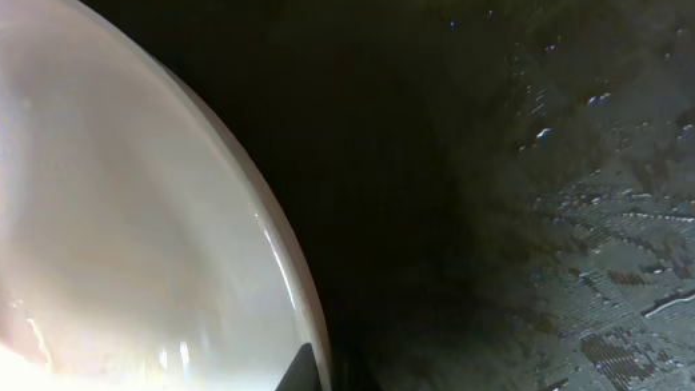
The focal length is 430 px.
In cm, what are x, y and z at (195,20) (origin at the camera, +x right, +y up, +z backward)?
(-3.4, 3.9, -9.6)

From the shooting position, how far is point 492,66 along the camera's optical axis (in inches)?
3.10

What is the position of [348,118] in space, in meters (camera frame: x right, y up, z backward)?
(0.000, 0.016, -0.089)

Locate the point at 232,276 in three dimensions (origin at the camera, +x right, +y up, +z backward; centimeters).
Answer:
(-2.8, -2.0, -10.3)

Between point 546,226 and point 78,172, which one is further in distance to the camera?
point 78,172

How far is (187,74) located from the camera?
0.099 metres

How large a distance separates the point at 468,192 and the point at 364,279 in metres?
0.029

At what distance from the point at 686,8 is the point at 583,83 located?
17 mm

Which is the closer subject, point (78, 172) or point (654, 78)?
point (654, 78)

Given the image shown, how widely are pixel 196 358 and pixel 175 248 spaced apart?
0.030 m

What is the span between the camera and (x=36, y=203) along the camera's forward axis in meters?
0.119

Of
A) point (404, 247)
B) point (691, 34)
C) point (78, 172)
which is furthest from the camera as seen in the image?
point (78, 172)

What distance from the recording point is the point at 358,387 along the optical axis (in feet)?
0.232

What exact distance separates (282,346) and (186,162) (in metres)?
0.049

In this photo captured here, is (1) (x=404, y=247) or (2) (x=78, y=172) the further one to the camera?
(2) (x=78, y=172)

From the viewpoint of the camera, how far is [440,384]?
0.094 meters

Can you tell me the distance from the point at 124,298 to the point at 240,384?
0.040m

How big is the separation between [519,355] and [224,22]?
0.093 metres

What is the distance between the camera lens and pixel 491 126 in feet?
0.266

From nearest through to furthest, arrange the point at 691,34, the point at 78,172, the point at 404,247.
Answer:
the point at 691,34 → the point at 404,247 → the point at 78,172

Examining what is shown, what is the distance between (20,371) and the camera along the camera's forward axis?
137 millimetres

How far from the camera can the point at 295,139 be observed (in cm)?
9.3

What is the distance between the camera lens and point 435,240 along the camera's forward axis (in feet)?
0.289
